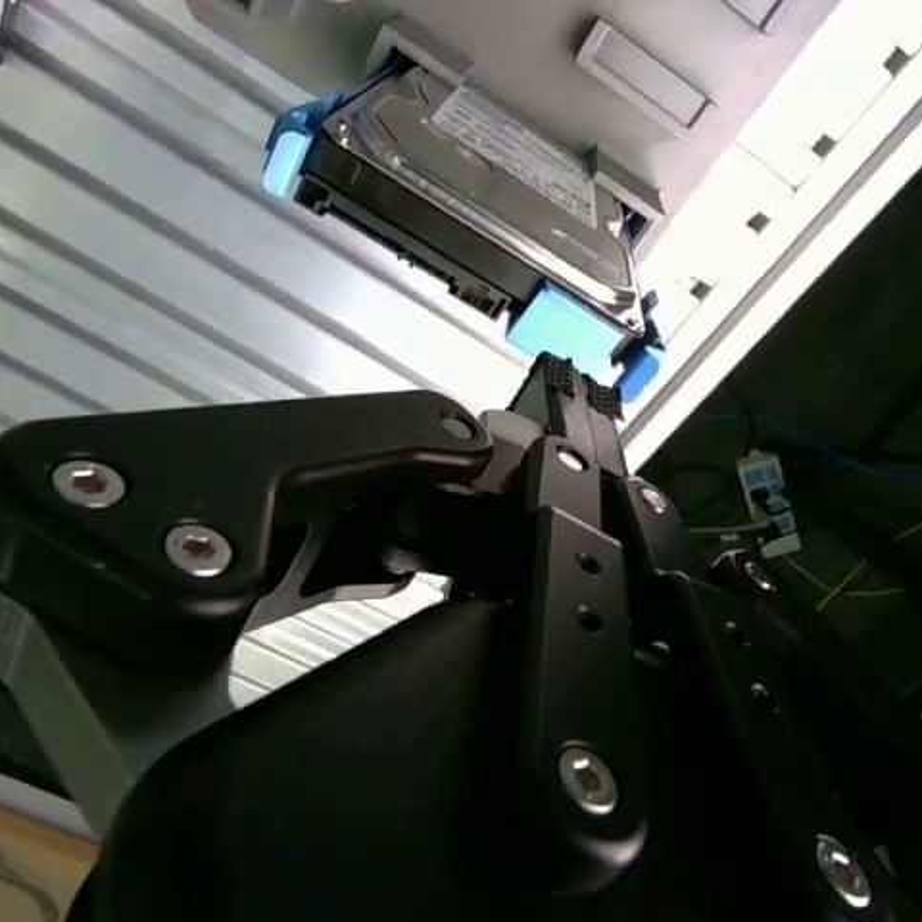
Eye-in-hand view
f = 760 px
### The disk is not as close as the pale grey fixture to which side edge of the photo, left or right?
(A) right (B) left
A

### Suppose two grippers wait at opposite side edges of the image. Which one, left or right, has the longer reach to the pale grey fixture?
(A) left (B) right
A

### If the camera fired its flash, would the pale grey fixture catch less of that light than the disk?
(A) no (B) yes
B

